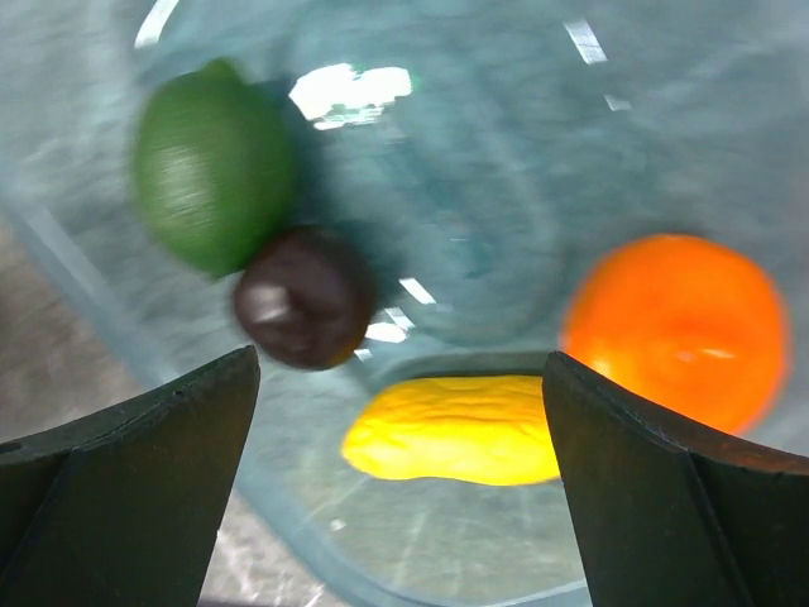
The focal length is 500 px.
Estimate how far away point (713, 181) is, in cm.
21.2
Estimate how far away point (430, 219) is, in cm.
24.0
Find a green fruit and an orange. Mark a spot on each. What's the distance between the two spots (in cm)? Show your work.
Green fruit: pixel (215, 171), depth ≈ 19.1 cm
Orange: pixel (675, 316), depth ≈ 17.9 cm
Difference in the image plane ≈ 18.0 cm
Depth difference = 19.1 - 17.9 = 1.2 cm
Distance = √(difference in the image plane² + depth difference²) = √(18.0² + 1.2²) = 18.0 cm
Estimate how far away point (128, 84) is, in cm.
24.7
